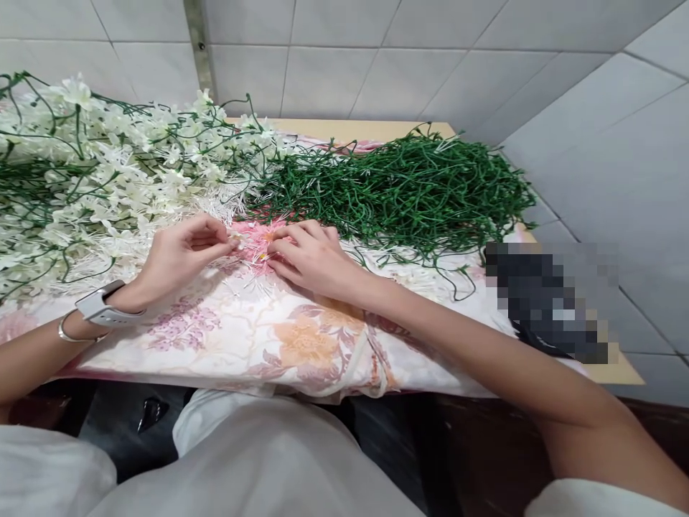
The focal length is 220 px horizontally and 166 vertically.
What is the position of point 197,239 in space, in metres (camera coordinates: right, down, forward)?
(-0.145, -0.027, 0.198)

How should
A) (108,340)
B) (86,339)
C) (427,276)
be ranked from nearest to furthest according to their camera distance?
1. (86,339)
2. (108,340)
3. (427,276)

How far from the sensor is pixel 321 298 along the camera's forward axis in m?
0.274

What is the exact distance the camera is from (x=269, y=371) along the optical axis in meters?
0.216

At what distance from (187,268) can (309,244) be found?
5.00 inches

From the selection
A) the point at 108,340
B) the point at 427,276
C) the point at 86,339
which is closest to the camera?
the point at 86,339

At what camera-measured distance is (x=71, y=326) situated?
12.0 centimetres

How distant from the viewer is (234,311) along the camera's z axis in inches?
8.99

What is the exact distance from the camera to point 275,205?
308 mm

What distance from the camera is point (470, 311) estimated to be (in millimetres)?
338

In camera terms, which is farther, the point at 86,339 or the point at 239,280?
the point at 239,280

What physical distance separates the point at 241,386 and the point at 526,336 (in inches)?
14.84

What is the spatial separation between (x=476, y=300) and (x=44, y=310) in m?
0.509

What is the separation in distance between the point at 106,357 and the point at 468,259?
1.509ft

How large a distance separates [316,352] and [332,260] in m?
0.128

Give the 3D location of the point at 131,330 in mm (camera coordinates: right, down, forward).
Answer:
(-220, 105, 179)

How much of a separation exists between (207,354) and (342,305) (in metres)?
0.165

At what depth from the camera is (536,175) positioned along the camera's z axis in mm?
661

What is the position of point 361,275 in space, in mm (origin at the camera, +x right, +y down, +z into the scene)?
(15, 21, 244)

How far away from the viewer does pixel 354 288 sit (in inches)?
9.29

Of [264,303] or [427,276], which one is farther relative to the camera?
[427,276]

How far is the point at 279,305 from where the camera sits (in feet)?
0.827
